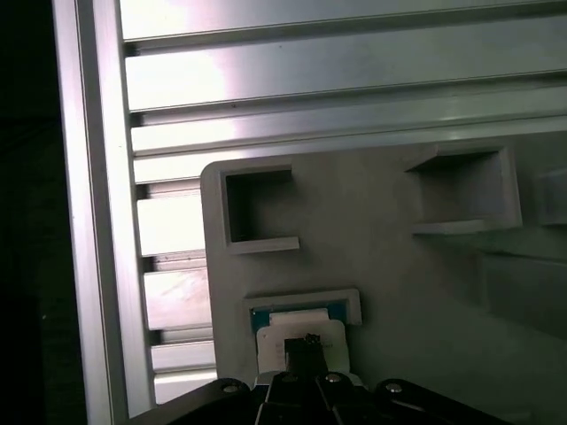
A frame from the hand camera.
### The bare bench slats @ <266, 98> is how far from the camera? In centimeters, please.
19.3

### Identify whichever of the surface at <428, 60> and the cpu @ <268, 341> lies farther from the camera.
surface at <428, 60>

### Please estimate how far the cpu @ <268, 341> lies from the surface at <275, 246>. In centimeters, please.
5.1

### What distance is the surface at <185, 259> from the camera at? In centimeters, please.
19.3

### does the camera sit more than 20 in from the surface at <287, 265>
No.

